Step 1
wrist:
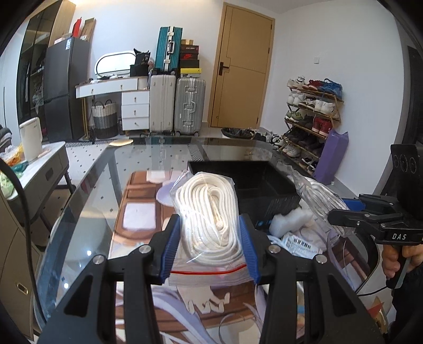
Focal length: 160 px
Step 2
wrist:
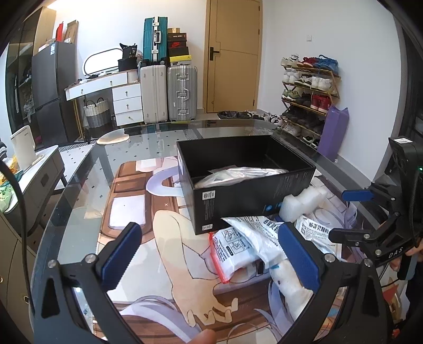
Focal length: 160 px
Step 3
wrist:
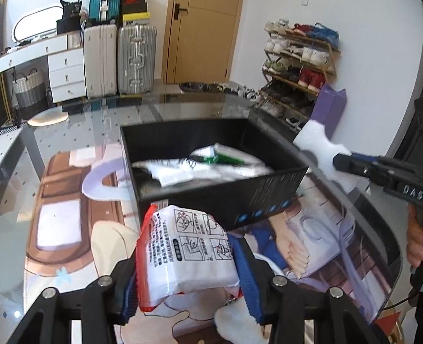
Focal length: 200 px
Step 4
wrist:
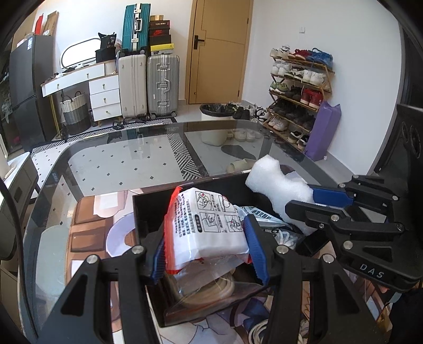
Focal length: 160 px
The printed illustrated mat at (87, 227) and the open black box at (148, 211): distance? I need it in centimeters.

Approx. 12.3 cm.

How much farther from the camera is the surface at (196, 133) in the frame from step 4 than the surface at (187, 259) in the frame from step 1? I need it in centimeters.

37.4 cm.

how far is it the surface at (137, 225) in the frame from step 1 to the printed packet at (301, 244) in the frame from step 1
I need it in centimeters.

Approx. 27.4 cm.

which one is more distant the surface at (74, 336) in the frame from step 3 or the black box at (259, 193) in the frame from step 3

The black box at (259, 193) in the frame from step 3.

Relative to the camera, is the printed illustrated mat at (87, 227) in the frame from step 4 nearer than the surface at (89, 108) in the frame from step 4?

Yes.

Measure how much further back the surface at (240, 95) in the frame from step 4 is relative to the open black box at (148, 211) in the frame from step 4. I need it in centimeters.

Approx. 224.9 cm.

